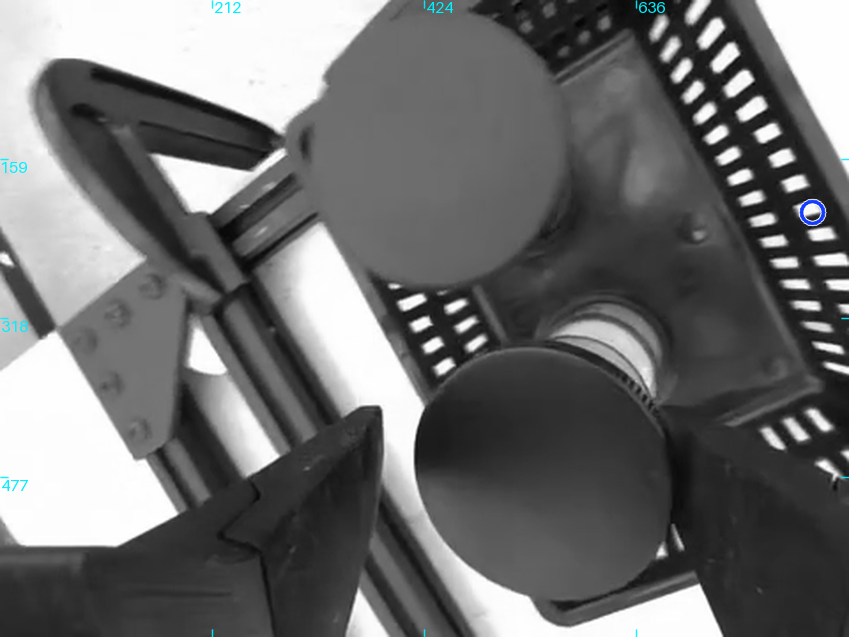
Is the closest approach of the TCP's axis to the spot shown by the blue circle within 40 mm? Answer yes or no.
No.

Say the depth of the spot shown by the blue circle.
141 mm.

